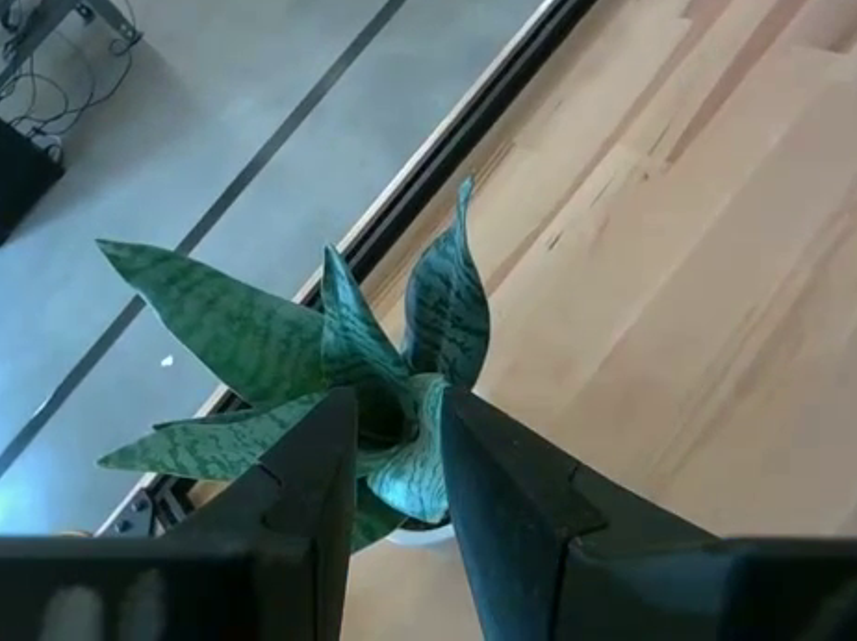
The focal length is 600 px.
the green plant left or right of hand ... left
